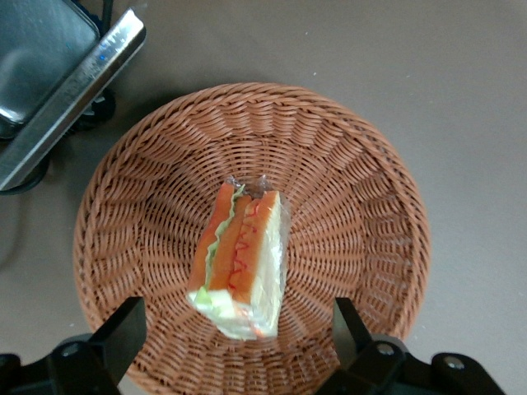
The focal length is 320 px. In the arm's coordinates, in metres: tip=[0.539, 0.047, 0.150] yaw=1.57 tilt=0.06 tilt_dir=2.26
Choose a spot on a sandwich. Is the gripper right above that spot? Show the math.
Sandwich: at (239, 259)
Spot straight below the gripper: (242, 291)
Error right in the picture: about -0.003 m
Error up in the picture: about 0.010 m
Picture right, in the arm's axes = (cos(yaw), sin(yaw)) = (cos(1.57), sin(1.57)) = (0.001, 1.000)
Picture up, in the arm's axes = (-sin(yaw), cos(yaw)) = (-1.000, 0.001)
Move = error right * picture right + error up * picture up = -0.003 * (0.001, 1.000) + 0.010 * (-1.000, 0.001) = (-0.010, -0.003) m
New position = tip + move = (0.539, 0.047) + (-0.010, -0.003) = (0.529, 0.044) m
Length of the move = sqrt((-0.010)^2 + (-0.003)^2) = 0.010 m
Lined up (within 0.02 m)? 0.010 < 0.02, so yes
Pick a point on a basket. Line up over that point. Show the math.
Basket: at (346, 164)
Spot straight below the gripper: (242, 291)
Error right in the picture: about 0.091 m
Error up in the picture: about 0.067 m
Picture right, in the arm's axes = (cos(yaw), sin(yaw)) = (cos(1.57), sin(1.57)) = (0.001, 1.000)
Picture up, in the arm's axes = (-sin(yaw), cos(yaw)) = (-1.000, 0.001)
Move = error right * picture right + error up * picture up = 0.091 * (0.001, 1.000) + 0.067 * (-1.000, 0.001) = (-0.067, 0.091) m
New position = tip + move = (0.539, 0.047) + (-0.067, 0.091) = (0.472, 0.138) m
Length of the move = sqrt((-0.067)^2 + 0.091^2) = 0.113 m
Lined up before moving (within 0.02 m)? 0.113 >= 0.02, so no
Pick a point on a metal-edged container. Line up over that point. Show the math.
Metal-edged container: at (66, 90)
Spot straight below the gripper: (242, 291)
Error right in the picture: about -0.115 m
Error up in the picture: about 0.120 m
Picture right, in the arm's axes = (cos(yaw), sin(yaw)) = (cos(1.57), sin(1.57)) = (0.001, 1.000)
Picture up, in the arm's axes = (-sin(yaw), cos(yaw)) = (-1.000, 0.001)
Move = error right * picture right + error up * picture up = -0.115 * (0.001, 1.000) + 0.120 * (-1.000, 0.001) = (-0.120, -0.115) m
New position = tip + move = (0.539, 0.047) + (-0.120, -0.115) = (0.419, -0.068) m
Length of the move = sqrt((-0.120)^2 + (-0.115)^2) = 0.166 m
Lined up before moving (within 0.02 m)? 0.166 >= 0.02, so no
